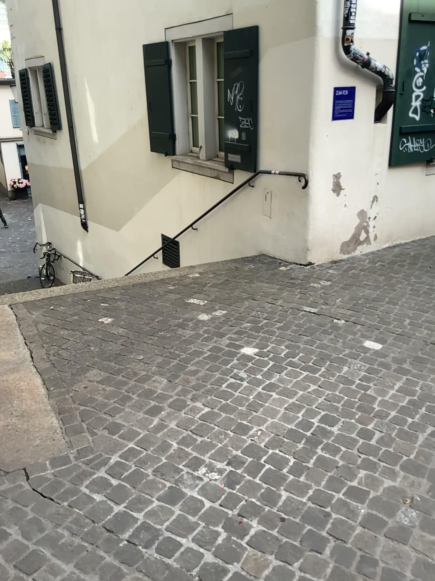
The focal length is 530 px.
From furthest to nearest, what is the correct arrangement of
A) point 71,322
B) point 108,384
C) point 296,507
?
point 71,322 → point 108,384 → point 296,507

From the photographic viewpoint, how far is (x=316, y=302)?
416cm

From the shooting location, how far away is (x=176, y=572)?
1810mm

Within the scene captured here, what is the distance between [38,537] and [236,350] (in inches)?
69.4

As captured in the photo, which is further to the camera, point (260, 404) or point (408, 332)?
point (408, 332)

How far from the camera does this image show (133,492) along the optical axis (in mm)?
2186

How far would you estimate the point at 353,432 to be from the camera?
2.59 meters

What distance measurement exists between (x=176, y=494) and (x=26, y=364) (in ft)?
5.27

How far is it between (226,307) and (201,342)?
2.05 ft

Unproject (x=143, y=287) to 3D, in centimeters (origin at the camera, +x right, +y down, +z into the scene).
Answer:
(-65, -3, 467)

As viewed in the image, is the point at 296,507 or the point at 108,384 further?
the point at 108,384

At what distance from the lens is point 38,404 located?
2885 millimetres

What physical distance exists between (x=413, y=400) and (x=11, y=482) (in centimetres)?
204

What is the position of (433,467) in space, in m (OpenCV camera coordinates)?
(0.96, 0.78, 2.34)

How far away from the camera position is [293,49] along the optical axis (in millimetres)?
4919

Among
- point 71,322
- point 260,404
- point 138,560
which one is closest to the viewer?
point 138,560

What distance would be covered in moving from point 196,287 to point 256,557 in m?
2.92

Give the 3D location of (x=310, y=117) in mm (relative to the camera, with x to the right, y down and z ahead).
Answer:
(847, -1564, 4785)

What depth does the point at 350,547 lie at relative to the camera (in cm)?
192

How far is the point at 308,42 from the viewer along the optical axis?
4730 mm

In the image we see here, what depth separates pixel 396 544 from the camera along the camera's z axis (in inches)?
76.1

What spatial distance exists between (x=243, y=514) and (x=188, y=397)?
939mm
